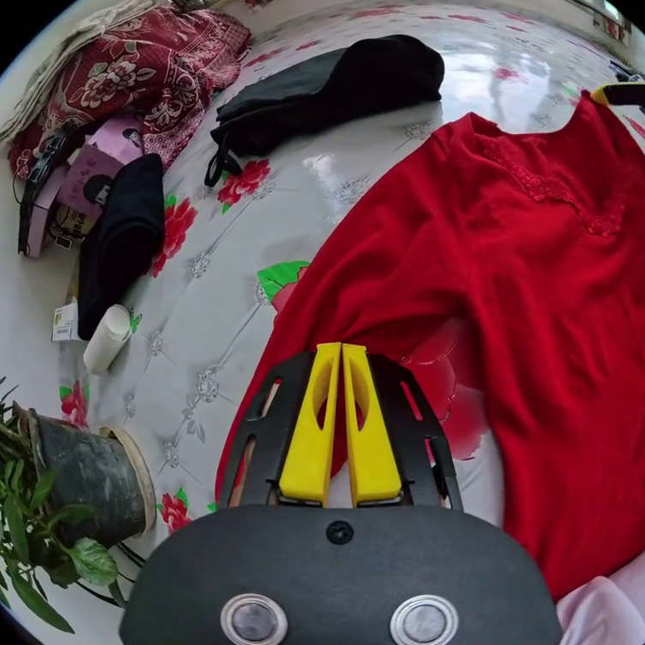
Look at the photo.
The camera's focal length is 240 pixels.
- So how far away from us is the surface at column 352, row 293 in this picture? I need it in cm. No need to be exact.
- 17 centimeters
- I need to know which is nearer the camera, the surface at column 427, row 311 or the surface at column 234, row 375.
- the surface at column 427, row 311
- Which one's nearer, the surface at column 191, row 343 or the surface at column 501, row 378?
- the surface at column 501, row 378
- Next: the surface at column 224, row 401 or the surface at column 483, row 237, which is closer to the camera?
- the surface at column 483, row 237
